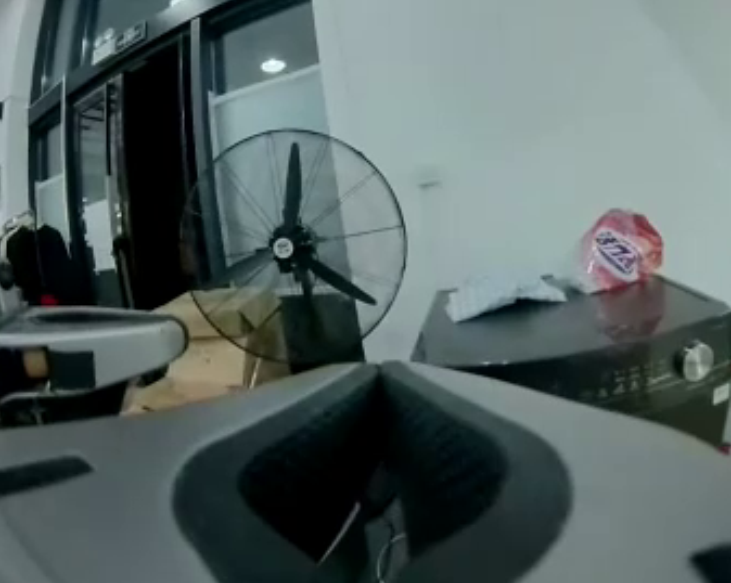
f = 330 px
how far away is the machine at (x=604, y=350) from the camera in this shot
Use a full sentence. It may not be in the frame, in which case answer not visible.
Looking through the camera, the machine at (x=604, y=350) is about 471 mm away.
Estimate the camera's range to pixel (x=424, y=29). Use a full sentence.
Pixel (x=424, y=29) has a depth from the camera of 1033 mm.
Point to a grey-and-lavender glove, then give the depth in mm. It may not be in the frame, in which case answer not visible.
not visible
If you measured straight from pixel (x=280, y=198) to pixel (x=287, y=185) with a ruler, what would you get? Use a full sentence.
Going straight from pixel (x=280, y=198) to pixel (x=287, y=185) covers 64 mm.
